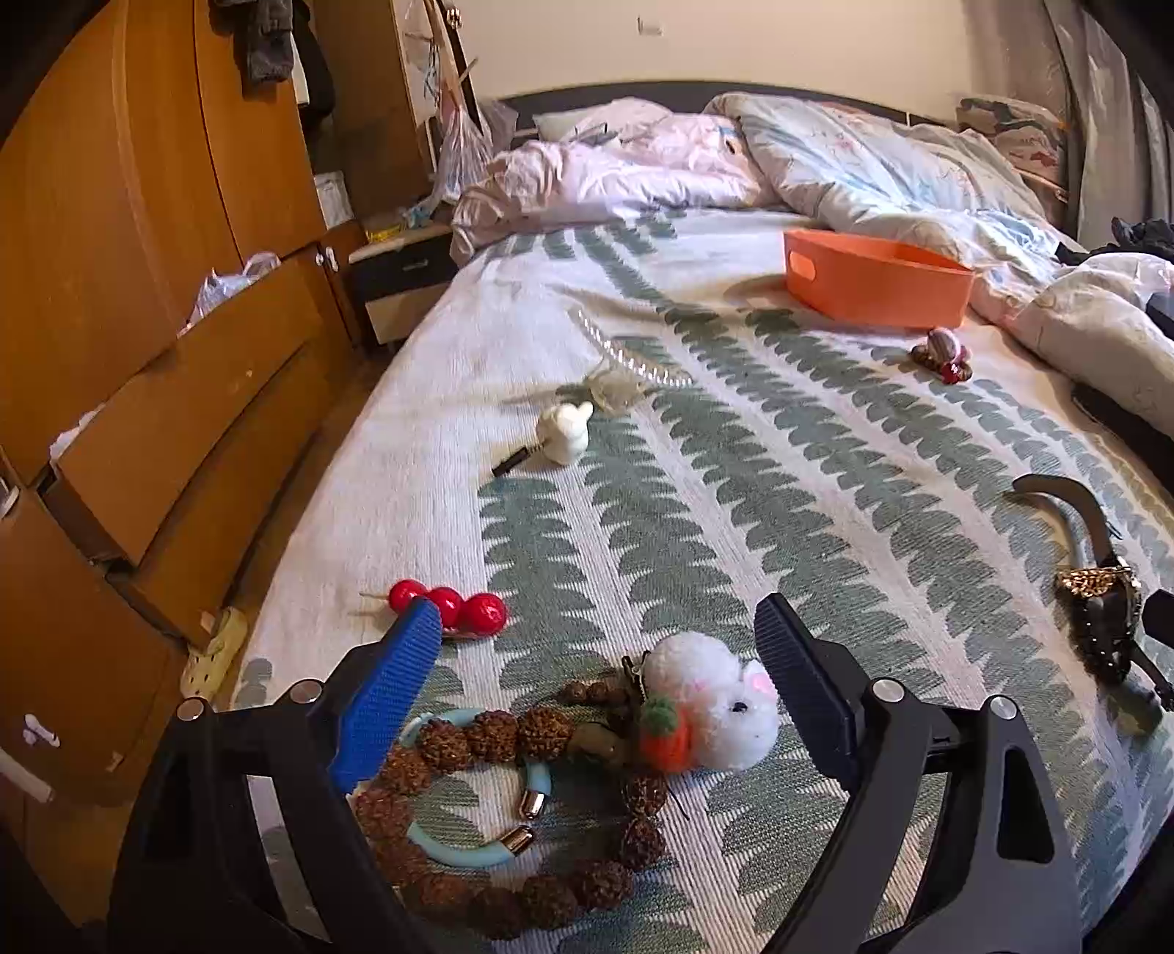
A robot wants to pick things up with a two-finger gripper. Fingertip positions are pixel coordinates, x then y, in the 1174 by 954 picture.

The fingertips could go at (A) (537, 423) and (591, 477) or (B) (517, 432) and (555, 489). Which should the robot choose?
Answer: A

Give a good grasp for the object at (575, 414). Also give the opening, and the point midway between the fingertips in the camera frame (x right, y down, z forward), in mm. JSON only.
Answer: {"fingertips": [[523, 449], [611, 433]], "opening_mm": 54, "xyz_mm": [-13, -22, 274]}

